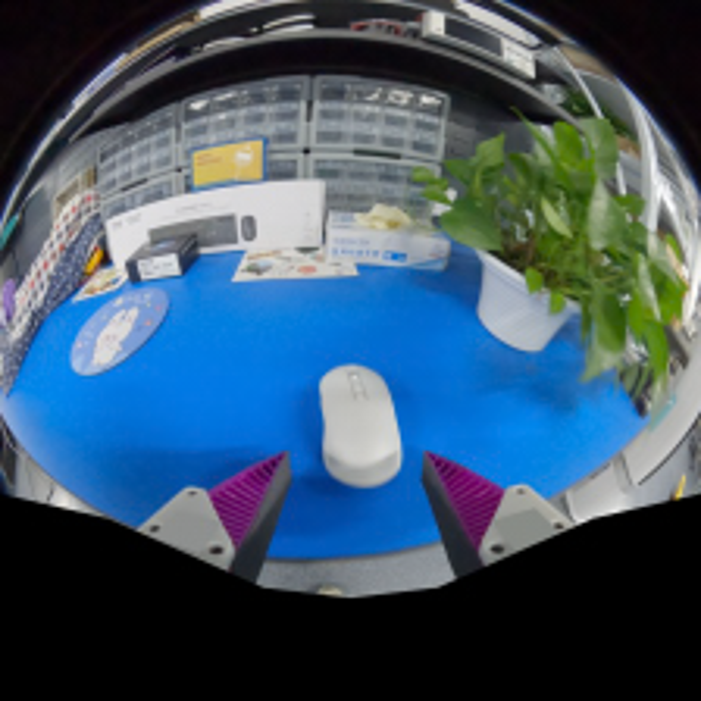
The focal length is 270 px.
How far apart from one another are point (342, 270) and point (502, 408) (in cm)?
32.5

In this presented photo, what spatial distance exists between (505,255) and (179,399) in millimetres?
465

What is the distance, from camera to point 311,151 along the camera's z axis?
0.43 metres

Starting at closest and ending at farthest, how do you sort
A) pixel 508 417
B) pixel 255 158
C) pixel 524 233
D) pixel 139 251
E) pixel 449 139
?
1. pixel 508 417
2. pixel 524 233
3. pixel 255 158
4. pixel 139 251
5. pixel 449 139

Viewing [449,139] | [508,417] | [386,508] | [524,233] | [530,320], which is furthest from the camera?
[449,139]

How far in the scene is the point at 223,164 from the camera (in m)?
0.37

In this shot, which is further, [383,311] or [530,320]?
[383,311]

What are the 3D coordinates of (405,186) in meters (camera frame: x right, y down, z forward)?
(0.115, -0.347, 0.500)

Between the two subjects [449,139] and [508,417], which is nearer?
[508,417]

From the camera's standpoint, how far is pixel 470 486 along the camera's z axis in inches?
4.16

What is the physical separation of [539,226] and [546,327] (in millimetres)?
131

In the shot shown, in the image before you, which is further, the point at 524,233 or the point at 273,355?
the point at 524,233

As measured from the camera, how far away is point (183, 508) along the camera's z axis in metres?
0.08

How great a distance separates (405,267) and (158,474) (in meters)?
0.48

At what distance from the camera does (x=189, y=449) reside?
7.90 inches

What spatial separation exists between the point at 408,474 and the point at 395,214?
0.42 m

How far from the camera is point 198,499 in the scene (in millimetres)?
86

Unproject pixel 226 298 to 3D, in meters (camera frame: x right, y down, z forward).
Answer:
(-0.184, -0.075, 0.372)

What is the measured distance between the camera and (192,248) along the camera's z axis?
1.462ft

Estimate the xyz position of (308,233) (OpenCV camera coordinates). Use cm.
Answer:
(-8.3, -22.5, 49.3)

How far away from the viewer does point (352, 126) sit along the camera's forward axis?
40.1 centimetres

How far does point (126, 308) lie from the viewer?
34.3 cm

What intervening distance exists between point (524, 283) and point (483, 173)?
0.520 feet
